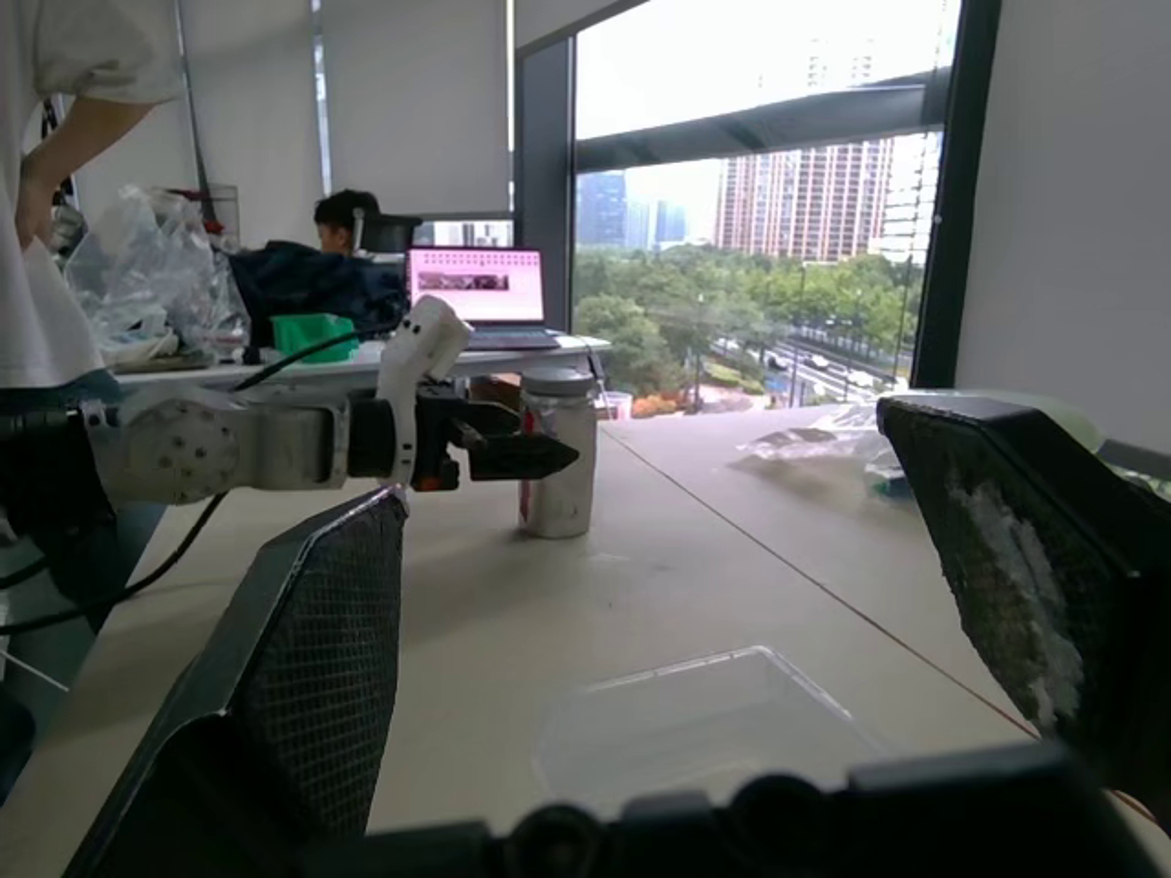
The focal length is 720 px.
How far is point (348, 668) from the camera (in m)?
0.08
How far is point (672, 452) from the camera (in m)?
0.69
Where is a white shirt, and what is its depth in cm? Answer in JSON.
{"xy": [107, 50], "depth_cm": 96.8}
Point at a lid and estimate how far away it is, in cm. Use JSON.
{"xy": [546, 383], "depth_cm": 48.3}
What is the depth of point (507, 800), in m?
0.24
